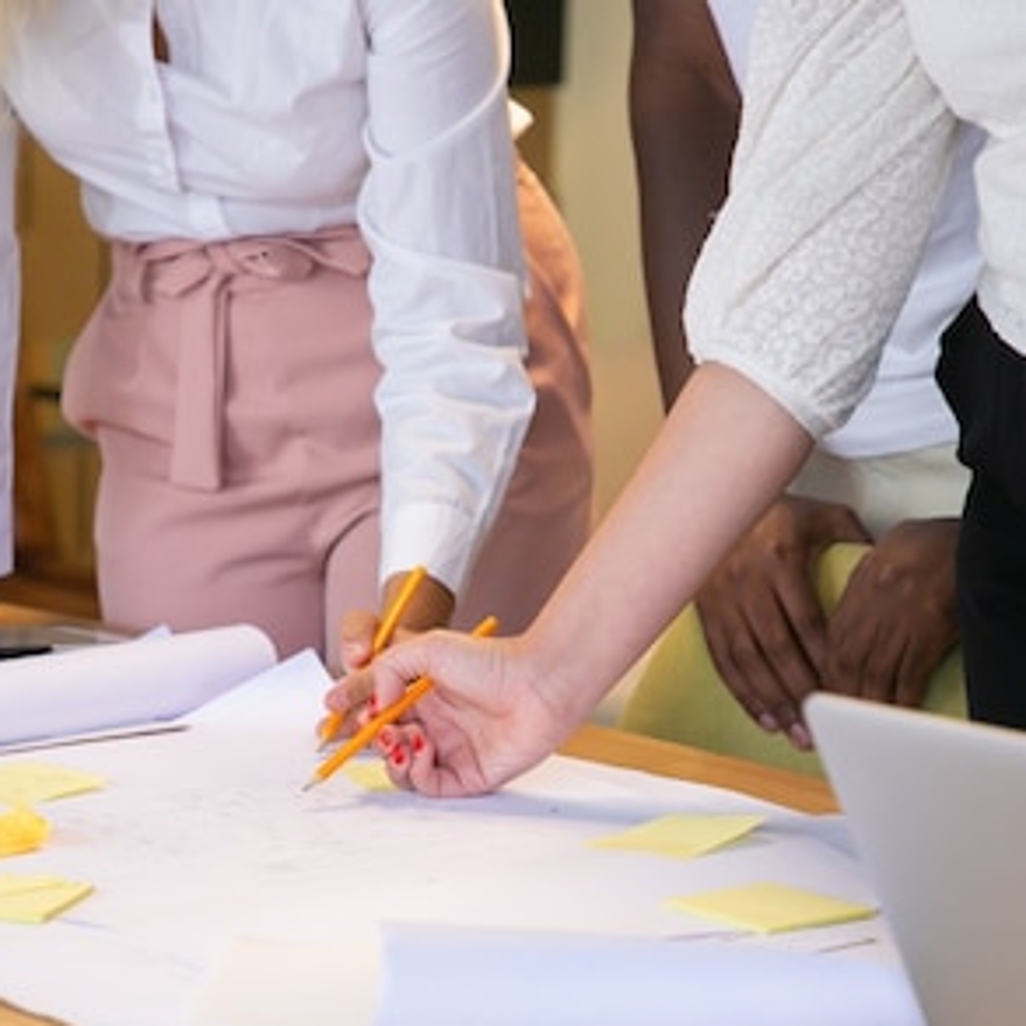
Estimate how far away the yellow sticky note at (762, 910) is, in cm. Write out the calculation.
Edge pixels: (677, 908), (872, 908)
True size ≈ 8.1 cm
Size in pixels = 872 - 677 = 195 px
Focal length ≈ 4730 px
Depth = focal length * true size / size in pixels = 4730 * 8.1 / 195 = 196.5 cm
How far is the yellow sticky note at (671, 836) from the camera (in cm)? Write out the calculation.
Edge pixels: (606, 837), (748, 836)
True size ≈ 6.3 cm
Size in pixels = sqrt((748 - 606)^2 + (837 - 836)^2) = 142 px
Depth = focal length * true size / size in pixels = 4730 * 6.3 / 142 = 209.9 cm
